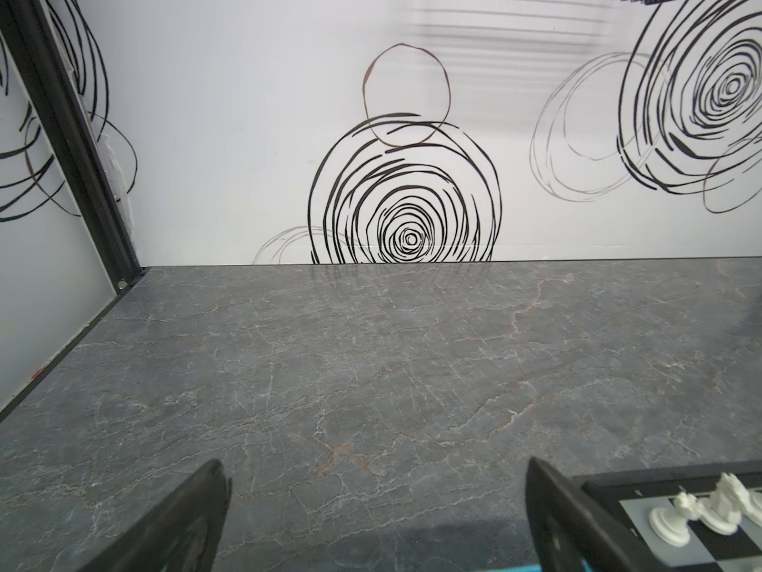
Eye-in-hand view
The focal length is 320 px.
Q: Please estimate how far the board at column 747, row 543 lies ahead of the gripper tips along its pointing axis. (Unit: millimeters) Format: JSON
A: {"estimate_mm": 40}
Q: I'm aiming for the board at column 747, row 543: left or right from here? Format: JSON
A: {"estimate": "right"}
